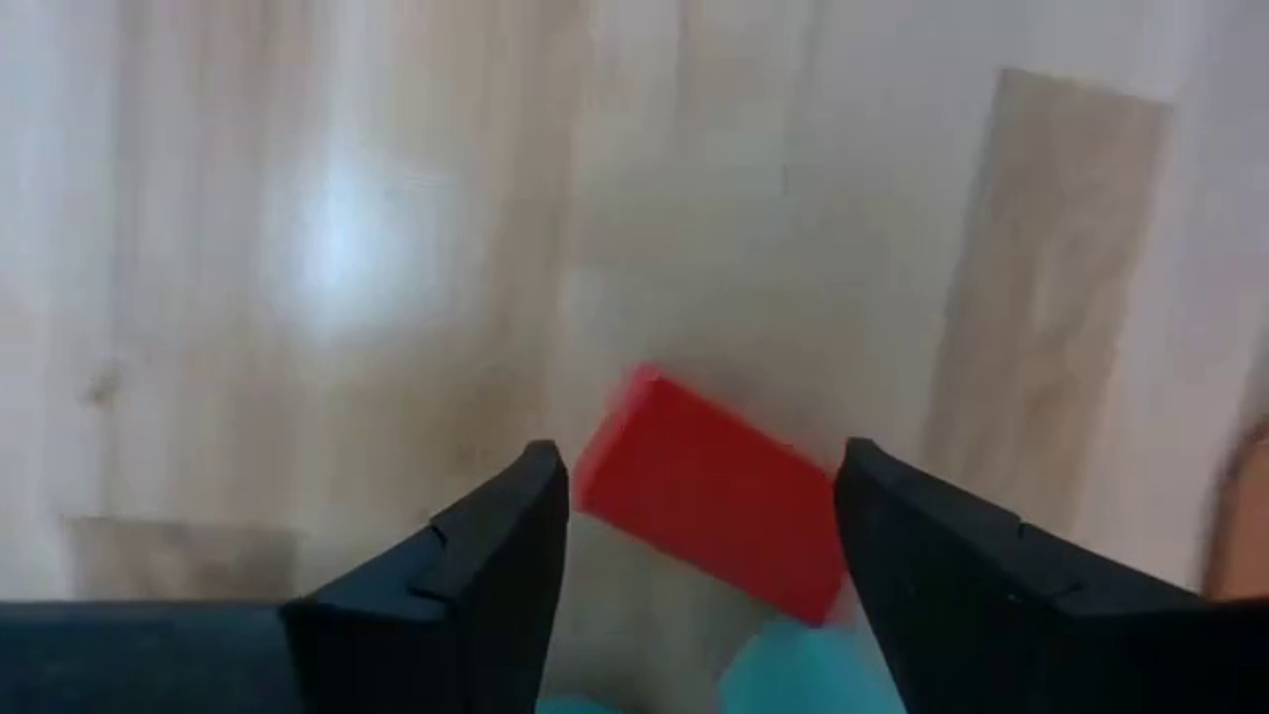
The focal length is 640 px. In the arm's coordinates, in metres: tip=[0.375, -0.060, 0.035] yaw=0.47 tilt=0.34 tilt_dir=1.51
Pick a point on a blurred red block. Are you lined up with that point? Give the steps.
Blurred red block: at (716, 494)
Spot straight below the gripper: (682, 460)
Offset right in the image ≈ 0.007 m
Offset up in the image ≈ -0.007 m
Image right, in the arm's axes = (cos(yaw), sin(yaw)) = (cos(0.47), sin(0.47)) = (0.892, 0.453)
Image up, in the arm's axes = (-sin(yaw), cos(yaw)) = (-0.453, 0.892)
Move = offset right · image right + offset up · image up = 0.007 · (0.892, 0.453) + (-0.007) · (-0.453, 0.892) = (0.009, -0.003) m
New position = tip + move = (0.375, -0.060) + (0.009, -0.003) = (0.384, -0.063) m
Length of the move = √(0.009² + (-0.003)²) = 0.009 m
Lined up (within 0.02 m)? 0.009 < 0.02, so yes
